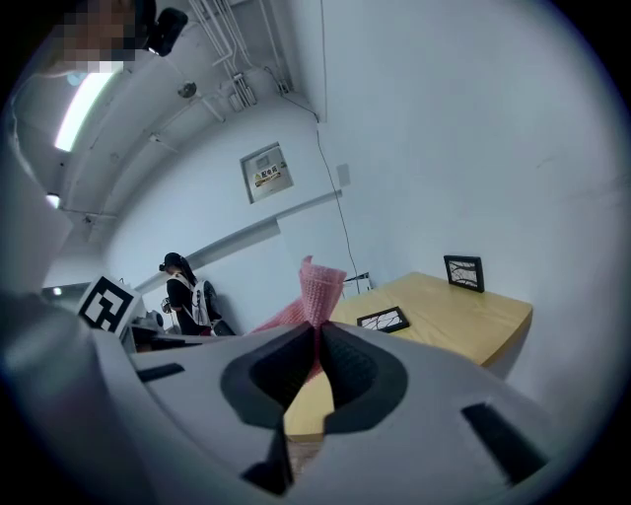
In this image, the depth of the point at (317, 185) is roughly 131 centimeters.
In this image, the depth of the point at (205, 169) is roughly 144 centimeters.
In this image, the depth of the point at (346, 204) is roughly 133 centimeters.
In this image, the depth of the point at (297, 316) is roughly 11 centimeters.
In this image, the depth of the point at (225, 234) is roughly 140 centimeters.
